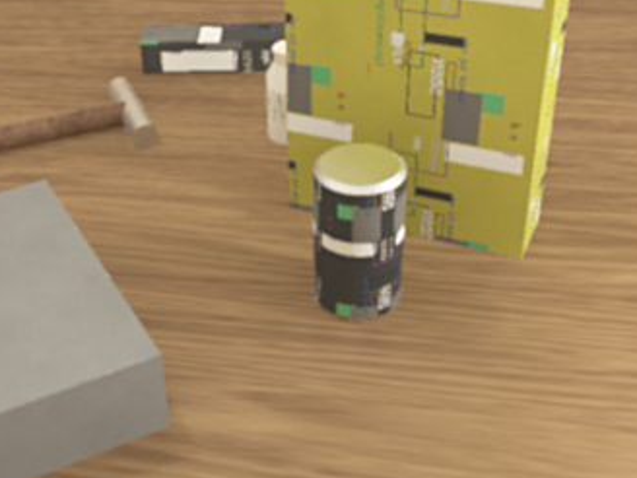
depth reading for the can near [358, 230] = 745 millimetres.
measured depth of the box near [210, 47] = 1117 millimetres.
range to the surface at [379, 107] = 831 millimetres.
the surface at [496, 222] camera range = 851 millimetres.
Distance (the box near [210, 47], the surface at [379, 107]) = 346 millimetres.
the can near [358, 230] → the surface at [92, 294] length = 193 millimetres.
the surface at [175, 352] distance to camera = 768 millimetres.
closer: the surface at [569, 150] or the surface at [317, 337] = The surface at [317, 337].
